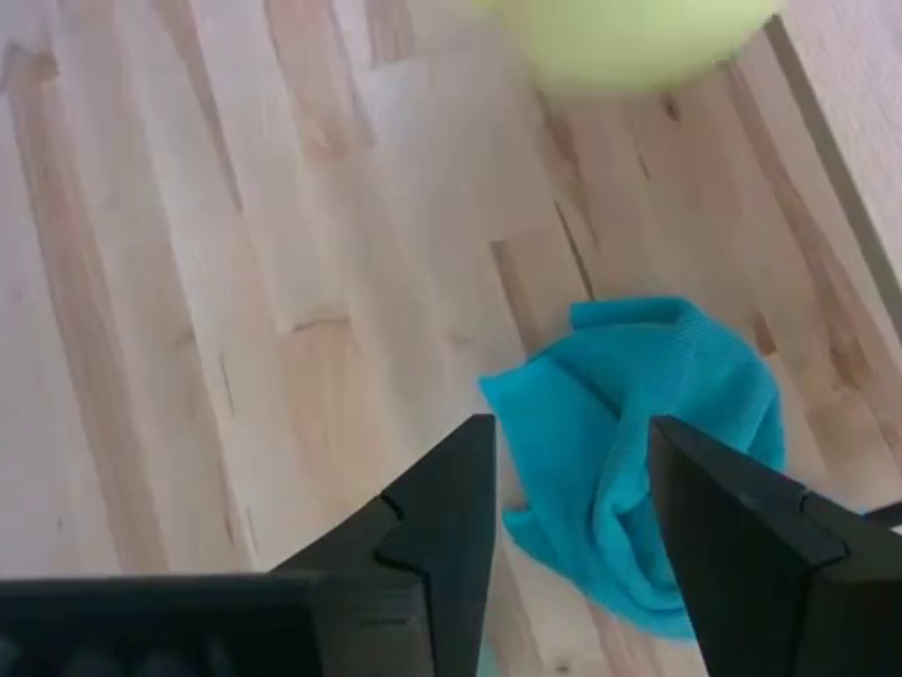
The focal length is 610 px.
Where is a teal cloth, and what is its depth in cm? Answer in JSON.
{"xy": [647, 363], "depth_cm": 28.1}
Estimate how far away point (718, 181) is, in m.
0.351
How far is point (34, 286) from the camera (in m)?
0.361
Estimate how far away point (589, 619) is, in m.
0.318
